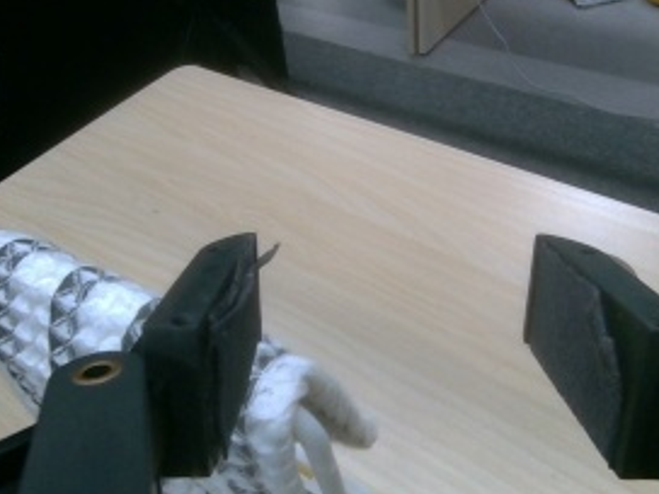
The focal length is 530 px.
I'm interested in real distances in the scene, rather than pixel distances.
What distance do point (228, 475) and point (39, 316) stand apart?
0.08 m

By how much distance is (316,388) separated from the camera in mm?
152

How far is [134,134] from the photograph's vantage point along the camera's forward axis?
0.58 m

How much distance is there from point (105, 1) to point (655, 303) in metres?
1.41

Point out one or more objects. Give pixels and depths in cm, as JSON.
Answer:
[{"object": "cloth", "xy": [61, 301], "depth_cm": 17.0}]

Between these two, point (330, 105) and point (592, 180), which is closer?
point (592, 180)

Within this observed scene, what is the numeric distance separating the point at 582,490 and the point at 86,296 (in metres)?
0.28

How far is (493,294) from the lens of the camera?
0.38 meters

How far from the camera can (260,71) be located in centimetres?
152.0

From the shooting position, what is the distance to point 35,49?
1.12 m

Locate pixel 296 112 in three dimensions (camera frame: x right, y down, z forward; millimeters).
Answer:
(-35, -144, 563)

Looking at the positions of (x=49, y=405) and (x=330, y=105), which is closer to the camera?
(x=49, y=405)

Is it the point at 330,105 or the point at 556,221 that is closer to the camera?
the point at 556,221

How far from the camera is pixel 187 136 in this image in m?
0.56

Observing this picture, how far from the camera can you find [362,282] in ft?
1.33

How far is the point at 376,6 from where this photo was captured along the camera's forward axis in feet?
6.59

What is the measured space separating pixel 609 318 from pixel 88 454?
0.07m

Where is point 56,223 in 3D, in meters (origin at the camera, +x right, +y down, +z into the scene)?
(-0.253, -0.022, 0.495)
